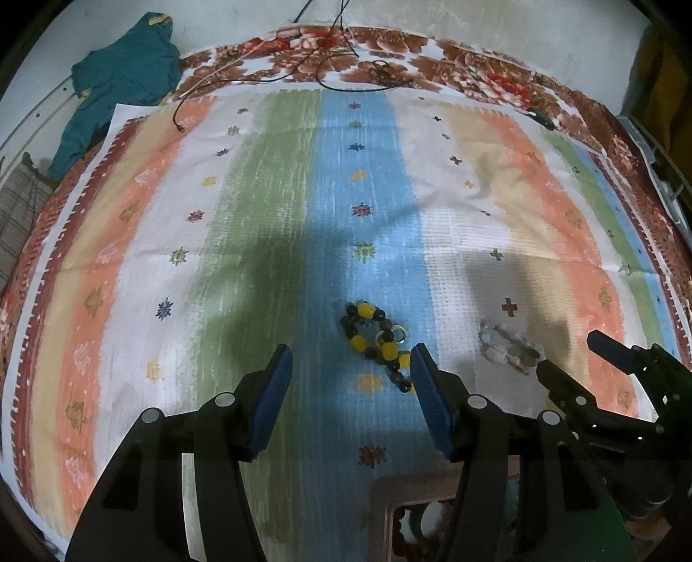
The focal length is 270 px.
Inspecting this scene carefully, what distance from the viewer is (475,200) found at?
0.940ft

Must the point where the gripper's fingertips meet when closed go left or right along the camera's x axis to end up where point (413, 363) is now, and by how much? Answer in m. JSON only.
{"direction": "right", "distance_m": 0.028}

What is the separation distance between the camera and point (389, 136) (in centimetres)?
33.8

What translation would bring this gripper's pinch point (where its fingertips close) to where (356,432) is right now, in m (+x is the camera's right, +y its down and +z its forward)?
(0.004, 0.075, 0.047)

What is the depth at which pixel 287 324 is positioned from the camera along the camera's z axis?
0.694ft

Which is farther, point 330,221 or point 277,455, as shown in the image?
point 330,221

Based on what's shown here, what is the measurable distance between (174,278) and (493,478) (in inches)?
10.95

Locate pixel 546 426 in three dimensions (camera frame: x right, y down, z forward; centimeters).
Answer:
(6.2, 4.4, 5.8)

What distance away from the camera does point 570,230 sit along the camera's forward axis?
28.4 centimetres

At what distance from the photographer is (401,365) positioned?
0.661 feet

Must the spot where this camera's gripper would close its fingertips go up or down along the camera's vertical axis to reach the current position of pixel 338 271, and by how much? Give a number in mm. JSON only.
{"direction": "up", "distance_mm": 47}

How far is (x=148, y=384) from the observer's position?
0.172m

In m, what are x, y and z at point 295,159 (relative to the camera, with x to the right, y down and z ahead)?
(-0.071, -0.160, 0.306)

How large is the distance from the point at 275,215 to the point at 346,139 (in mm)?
161

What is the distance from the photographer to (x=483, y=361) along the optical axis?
204 millimetres

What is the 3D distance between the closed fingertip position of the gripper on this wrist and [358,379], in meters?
0.077

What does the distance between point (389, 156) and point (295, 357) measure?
0.271m

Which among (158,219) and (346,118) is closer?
(158,219)

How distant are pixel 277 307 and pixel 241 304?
0.033 m

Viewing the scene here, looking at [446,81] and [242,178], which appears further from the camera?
[446,81]

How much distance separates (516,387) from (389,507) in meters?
0.159

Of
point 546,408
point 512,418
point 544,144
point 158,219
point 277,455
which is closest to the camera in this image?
point 512,418

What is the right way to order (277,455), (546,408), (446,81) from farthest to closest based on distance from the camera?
(446,81)
(546,408)
(277,455)

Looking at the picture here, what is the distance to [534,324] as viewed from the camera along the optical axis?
22.1 cm

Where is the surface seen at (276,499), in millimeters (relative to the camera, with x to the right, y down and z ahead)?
(-55, 158, 143)

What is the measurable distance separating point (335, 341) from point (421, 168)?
24.1 cm

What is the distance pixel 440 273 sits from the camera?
24.1cm
